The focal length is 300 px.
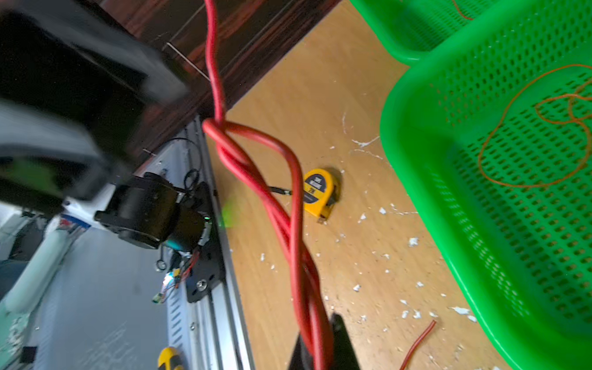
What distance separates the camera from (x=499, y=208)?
0.271 meters

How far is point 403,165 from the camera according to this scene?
24.3 centimetres

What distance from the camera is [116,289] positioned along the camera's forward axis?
61.4 cm

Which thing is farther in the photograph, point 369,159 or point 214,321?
point 214,321

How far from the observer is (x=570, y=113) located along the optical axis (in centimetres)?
25.9

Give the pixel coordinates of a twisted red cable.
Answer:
(290, 221)

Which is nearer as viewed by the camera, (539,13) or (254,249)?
(539,13)

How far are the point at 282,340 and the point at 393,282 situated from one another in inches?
5.86

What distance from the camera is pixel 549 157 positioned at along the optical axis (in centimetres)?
26.2

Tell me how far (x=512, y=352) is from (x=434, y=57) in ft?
0.724

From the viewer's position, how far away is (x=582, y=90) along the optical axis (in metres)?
0.262

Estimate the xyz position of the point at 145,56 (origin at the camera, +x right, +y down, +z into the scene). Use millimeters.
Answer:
(-77, -62, 155)

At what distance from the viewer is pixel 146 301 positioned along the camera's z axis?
54.5 cm

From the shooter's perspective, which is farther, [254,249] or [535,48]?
[254,249]

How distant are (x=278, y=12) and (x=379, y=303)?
593 millimetres

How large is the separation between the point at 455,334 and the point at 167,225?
378 mm

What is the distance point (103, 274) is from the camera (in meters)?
0.669

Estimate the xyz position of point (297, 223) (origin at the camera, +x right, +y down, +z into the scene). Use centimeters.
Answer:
(0.1, 0.9, 7.4)
